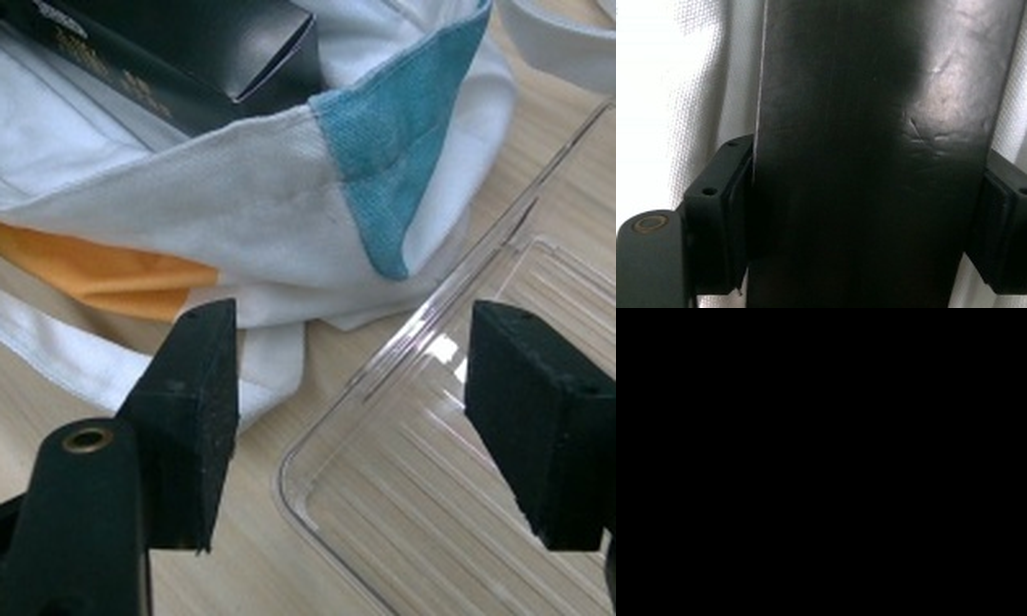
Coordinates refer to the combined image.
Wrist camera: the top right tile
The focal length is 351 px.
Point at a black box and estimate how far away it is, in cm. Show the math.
Position in the image: (876, 129)
Edge pixels: (757, 152), (984, 167)
Apparent span = √((984 - 757)² + (167 - 152)²) = 227 px
True span ≈ 4.8 cm
Distance = focal length × true span / apparent span = 351 × 4.8 / 227 = 7.4 cm
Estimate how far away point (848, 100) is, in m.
0.070
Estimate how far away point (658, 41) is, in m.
0.089
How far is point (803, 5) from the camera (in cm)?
6.5
